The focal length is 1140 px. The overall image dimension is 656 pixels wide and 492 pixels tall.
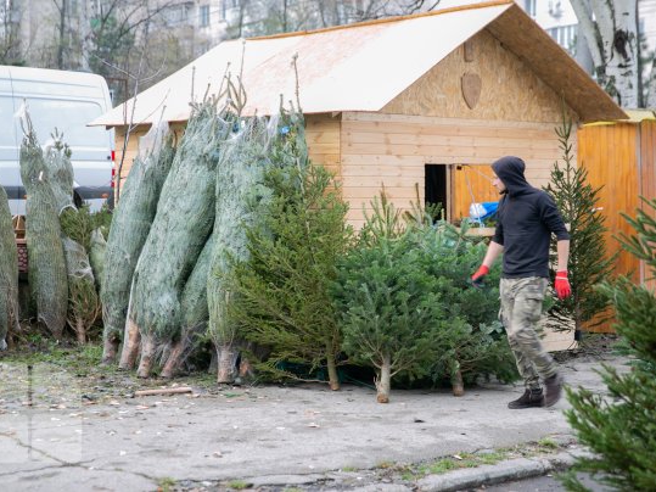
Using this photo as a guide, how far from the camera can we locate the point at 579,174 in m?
10.8

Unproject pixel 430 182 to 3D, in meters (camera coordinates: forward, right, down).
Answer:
(12.13, 1.09, -0.68)

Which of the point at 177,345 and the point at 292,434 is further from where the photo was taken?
the point at 177,345

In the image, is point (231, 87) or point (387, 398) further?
point (231, 87)

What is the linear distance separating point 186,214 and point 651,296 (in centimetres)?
524

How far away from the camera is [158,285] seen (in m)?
9.01

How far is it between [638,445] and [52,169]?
335 inches

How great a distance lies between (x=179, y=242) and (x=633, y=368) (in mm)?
5127

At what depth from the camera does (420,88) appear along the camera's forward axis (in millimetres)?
9852

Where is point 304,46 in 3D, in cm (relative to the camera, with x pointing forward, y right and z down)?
(1127, -23, -196)

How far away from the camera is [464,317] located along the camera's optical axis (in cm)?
827

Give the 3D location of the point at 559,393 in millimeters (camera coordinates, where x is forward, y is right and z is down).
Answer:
(8005, 1627, 1041)

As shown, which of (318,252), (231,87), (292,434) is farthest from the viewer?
(231,87)

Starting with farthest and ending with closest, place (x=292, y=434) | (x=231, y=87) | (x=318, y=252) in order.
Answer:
(x=231, y=87) → (x=318, y=252) → (x=292, y=434)

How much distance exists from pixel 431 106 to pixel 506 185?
2.21m

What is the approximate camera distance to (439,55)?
31.2ft

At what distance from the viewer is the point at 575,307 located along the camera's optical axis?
1078 cm

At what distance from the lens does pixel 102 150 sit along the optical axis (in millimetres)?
17674

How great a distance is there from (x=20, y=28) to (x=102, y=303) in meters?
32.3

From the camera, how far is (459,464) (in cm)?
627

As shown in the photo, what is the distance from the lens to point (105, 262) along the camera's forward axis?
9.98 m

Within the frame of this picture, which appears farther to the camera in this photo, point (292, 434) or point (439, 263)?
point (439, 263)

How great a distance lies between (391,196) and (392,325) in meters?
1.95
